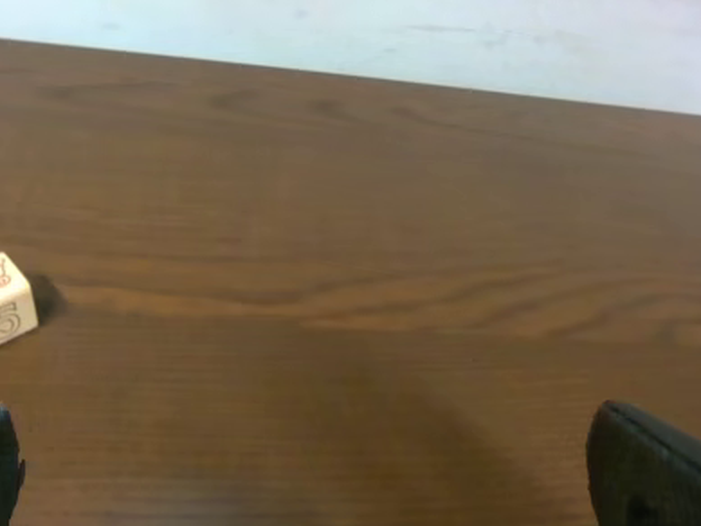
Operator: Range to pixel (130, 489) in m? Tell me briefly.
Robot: Approximately 0.226 meters.
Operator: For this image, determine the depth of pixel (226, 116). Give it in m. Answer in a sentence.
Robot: The depth is 0.473 meters.
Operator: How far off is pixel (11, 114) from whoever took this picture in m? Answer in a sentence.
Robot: Its depth is about 0.414 meters.
